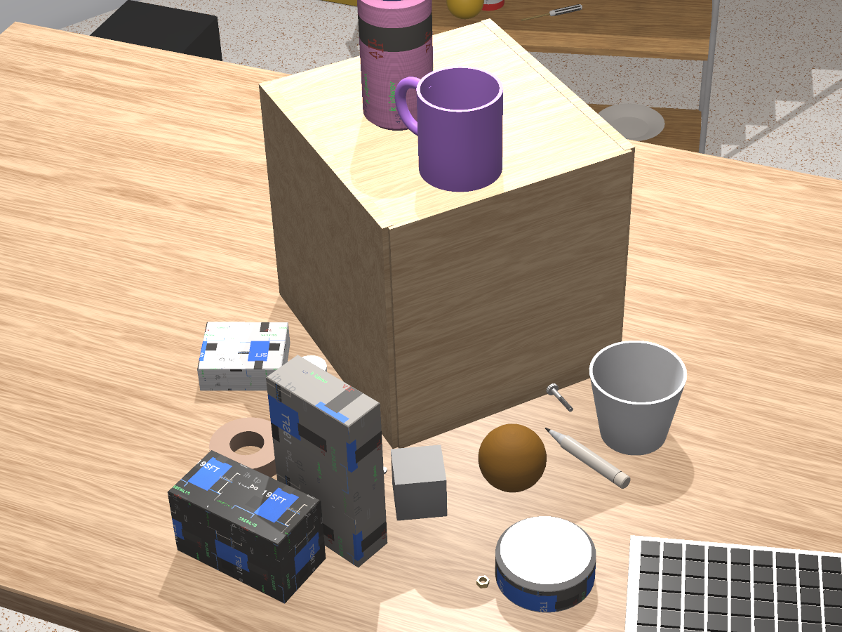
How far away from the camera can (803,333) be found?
1667 mm

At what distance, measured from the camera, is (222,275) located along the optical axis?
1763 millimetres

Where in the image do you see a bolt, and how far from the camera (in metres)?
(554, 391), 1.596 metres

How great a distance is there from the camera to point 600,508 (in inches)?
58.54

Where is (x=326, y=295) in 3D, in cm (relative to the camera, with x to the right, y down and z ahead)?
(-9.0, -1.9, 158.9)

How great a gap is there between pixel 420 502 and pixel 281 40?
2.653 meters

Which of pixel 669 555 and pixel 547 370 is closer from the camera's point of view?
pixel 669 555

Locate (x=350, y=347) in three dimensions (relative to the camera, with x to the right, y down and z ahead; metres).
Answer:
(-0.067, 0.029, 1.572)

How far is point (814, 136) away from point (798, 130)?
0.040 meters

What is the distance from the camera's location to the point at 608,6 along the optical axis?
11.391 feet

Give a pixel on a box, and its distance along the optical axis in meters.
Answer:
(241, 354), 1.617 meters

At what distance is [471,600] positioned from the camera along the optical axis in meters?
1.408

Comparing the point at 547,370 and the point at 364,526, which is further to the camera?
the point at 547,370

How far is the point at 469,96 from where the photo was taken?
145.0cm

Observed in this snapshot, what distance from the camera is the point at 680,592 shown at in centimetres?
138.8

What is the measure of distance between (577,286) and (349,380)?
24.1 centimetres

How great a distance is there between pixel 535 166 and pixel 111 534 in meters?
0.495

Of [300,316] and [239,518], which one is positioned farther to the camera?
[300,316]

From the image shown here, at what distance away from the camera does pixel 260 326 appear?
5.414 ft
